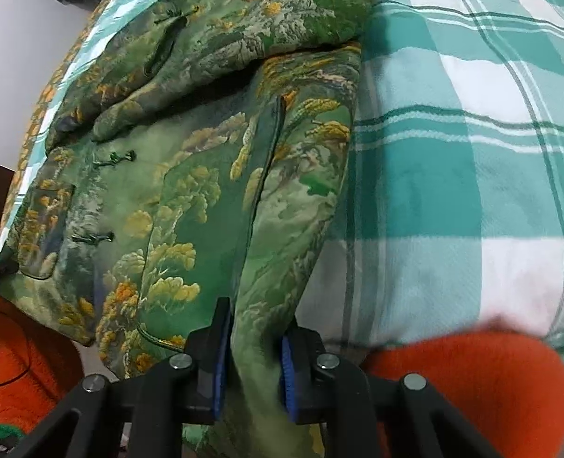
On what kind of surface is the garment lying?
A checked cloth
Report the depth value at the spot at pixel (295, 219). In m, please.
0.119 m
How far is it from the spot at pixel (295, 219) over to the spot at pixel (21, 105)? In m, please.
2.430 m
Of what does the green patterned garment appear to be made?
It appears to be made of woven fabric.
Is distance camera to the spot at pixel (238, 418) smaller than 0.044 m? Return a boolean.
False
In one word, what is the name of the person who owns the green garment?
The owner's name cannot be determined from the photo.
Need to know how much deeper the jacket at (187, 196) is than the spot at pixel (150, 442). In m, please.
0.151 m
